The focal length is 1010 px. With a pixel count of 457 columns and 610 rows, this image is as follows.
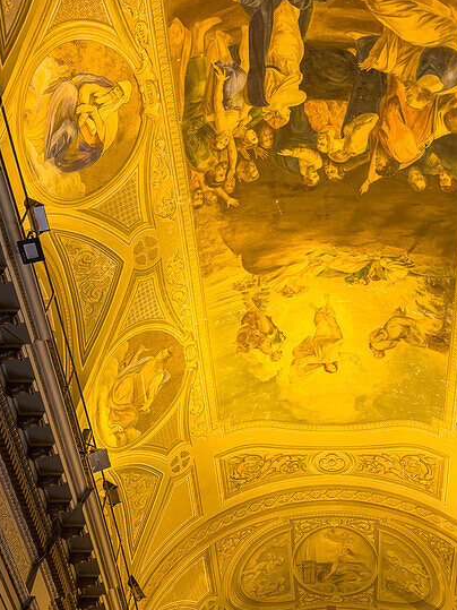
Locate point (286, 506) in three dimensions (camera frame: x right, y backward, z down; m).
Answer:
(1.20, -20.81, 4.16)

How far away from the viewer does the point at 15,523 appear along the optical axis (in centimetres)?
1237

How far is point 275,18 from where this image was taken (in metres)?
13.5

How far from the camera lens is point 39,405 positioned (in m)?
11.9

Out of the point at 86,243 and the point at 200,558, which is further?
the point at 200,558

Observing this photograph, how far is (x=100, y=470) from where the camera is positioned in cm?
1408

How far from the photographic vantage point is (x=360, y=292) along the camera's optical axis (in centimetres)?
1679

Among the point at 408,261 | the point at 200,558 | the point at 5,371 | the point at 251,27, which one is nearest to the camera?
the point at 5,371

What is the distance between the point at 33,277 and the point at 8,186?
46.5 inches

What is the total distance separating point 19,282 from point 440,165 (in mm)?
6639

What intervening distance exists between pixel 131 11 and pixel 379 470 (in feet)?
35.4

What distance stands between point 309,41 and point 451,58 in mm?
1927

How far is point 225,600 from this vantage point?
70.4 ft

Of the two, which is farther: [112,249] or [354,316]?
[354,316]

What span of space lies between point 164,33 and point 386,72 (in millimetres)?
3063

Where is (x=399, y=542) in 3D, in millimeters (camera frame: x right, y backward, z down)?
(3601, -21013, 5000)

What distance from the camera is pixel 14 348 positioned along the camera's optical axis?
11184 millimetres

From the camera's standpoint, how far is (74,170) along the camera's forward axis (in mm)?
13473

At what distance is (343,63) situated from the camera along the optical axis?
13.9m

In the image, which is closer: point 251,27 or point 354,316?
point 251,27

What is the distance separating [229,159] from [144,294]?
95.9 inches

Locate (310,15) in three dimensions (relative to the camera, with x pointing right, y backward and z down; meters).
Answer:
(1.09, -13.50, -3.84)

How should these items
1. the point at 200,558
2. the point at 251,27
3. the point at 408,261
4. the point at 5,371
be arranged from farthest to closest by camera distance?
the point at 200,558 → the point at 408,261 → the point at 251,27 → the point at 5,371
